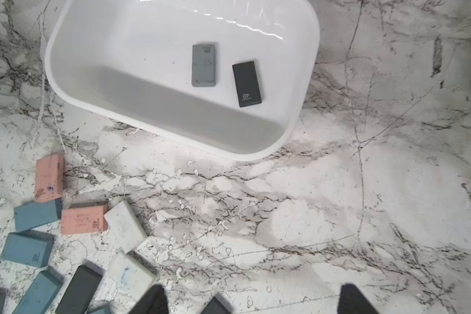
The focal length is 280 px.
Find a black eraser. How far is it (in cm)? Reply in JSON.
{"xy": [247, 83], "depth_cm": 31.4}
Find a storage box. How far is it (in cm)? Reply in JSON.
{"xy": [132, 41], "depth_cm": 34.3}
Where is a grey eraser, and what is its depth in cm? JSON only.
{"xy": [203, 64], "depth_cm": 31.9}
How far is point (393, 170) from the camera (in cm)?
30.2
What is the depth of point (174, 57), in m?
0.33
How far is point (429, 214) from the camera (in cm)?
29.3
